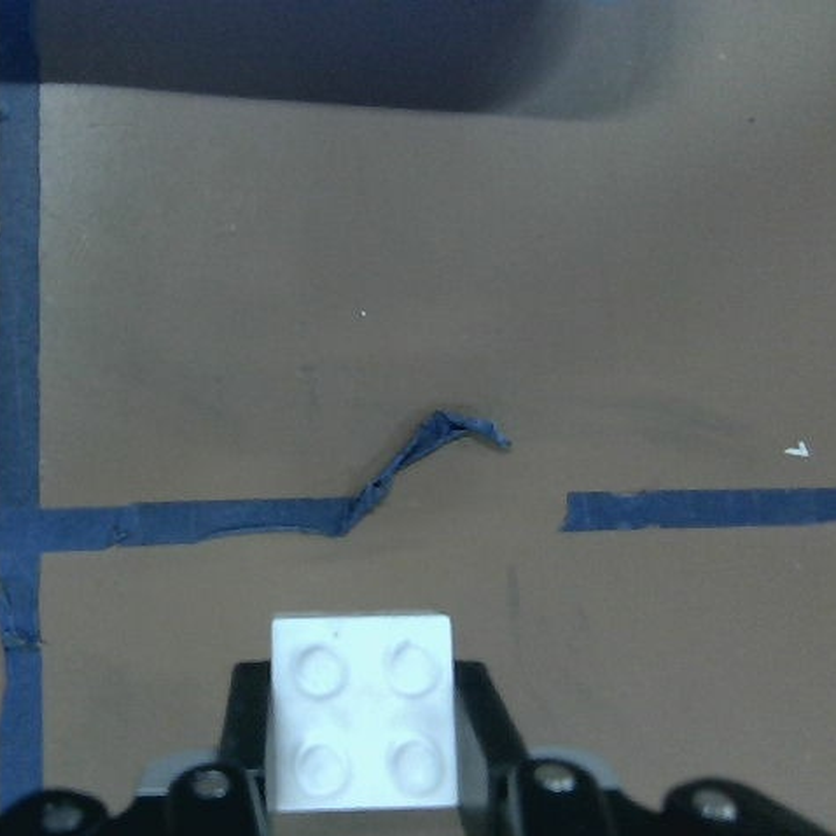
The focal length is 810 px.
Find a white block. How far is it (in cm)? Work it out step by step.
Location: (362, 682)
Opposite edges: (272, 714), (453, 710)
Apparent span = sqrt((453 - 272)^2 + (714 - 710)^2) = 181 px
True span ≈ 3.1 cm
Distance = focal length * true span / apparent span = 810 * 3.1 / 181 = 13.9 cm
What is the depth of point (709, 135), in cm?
22.0
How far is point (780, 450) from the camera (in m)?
0.220
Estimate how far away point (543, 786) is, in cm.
11.1
